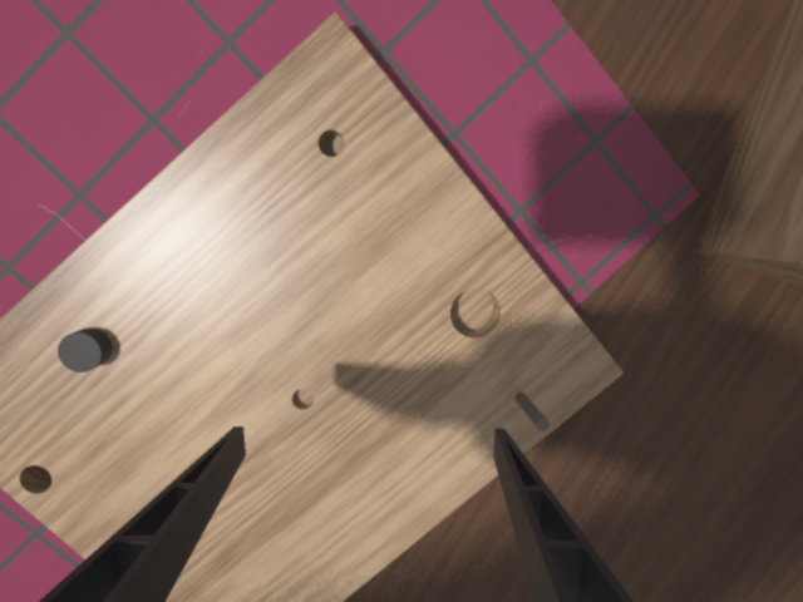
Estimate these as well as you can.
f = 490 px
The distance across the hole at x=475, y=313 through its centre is 18 mm.
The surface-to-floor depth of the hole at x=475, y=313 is 10 mm.
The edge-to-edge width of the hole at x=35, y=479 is 11 mm.
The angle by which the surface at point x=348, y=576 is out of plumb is 90 deg.
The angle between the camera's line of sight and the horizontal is 79 deg.
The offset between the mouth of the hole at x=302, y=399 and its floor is 4 mm.
